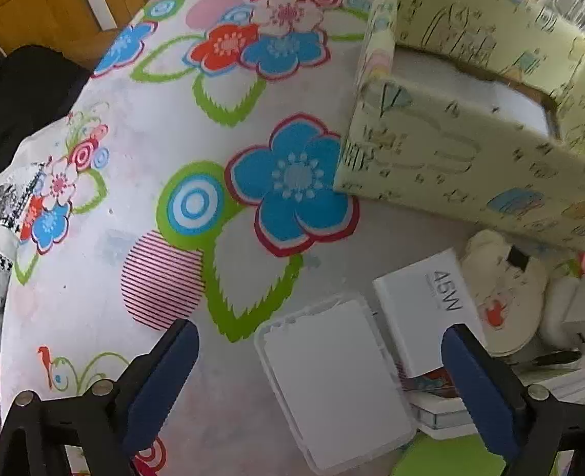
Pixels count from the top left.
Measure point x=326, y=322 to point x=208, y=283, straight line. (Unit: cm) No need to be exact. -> 7 centimeters
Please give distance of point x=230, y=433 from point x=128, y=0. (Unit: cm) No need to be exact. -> 68 centimeters
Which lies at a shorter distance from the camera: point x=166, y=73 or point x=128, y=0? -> point x=166, y=73
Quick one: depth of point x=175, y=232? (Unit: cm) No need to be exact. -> 18 centimeters
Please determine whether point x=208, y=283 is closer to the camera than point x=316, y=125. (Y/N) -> Y
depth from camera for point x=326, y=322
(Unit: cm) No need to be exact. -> 15 centimeters
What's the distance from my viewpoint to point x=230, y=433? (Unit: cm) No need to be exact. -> 15 centimeters
